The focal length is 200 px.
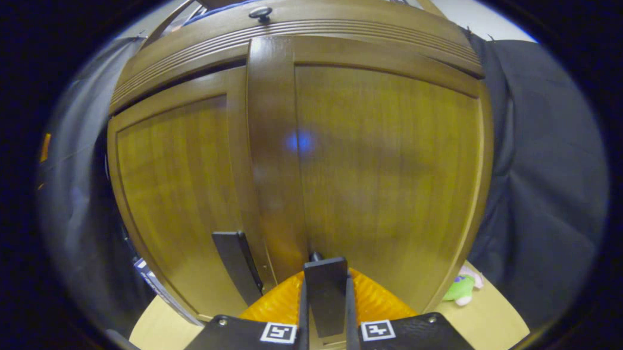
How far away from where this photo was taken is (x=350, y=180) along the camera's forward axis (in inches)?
6.15

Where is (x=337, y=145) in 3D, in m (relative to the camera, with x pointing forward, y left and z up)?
(0.148, -0.020, 0.026)

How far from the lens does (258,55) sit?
0.121 meters

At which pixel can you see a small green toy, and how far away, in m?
(460, 286), 0.321 m

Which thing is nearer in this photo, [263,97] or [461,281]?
[263,97]

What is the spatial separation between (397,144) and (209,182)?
17.4cm

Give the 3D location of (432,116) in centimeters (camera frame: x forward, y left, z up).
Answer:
(14.4, -10.8, 6.5)

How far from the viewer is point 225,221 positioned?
176 mm

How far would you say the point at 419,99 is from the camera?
0.140 metres

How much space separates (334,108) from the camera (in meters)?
0.141

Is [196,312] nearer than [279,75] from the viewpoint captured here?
No

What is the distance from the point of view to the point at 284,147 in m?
0.139

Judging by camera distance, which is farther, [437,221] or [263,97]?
[437,221]

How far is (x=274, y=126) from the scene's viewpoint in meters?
0.135

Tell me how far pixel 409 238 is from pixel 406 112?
0.146 m

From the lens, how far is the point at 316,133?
145 mm

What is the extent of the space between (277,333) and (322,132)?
14.7cm

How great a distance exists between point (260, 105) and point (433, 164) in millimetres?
161
